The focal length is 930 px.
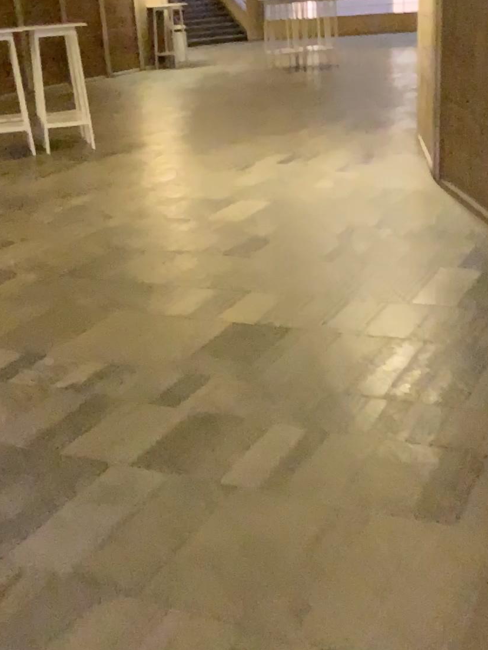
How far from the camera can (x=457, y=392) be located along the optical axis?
344 centimetres

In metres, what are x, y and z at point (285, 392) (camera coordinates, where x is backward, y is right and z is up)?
(-3.52, 0.16, -0.25)

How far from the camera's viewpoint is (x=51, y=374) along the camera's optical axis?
12.5 feet

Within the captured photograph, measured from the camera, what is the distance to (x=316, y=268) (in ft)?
16.1

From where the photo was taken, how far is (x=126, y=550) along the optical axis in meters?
2.55

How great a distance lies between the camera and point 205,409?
11.2 ft

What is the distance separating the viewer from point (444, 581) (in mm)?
2348

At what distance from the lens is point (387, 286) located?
4599 millimetres

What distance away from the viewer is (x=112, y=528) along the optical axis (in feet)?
8.73

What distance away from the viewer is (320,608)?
227 centimetres

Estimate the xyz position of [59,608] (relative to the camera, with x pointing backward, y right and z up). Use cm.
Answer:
(-231, -46, -71)

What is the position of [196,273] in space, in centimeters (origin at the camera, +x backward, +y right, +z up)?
(-496, -25, 27)

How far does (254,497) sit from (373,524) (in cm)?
38
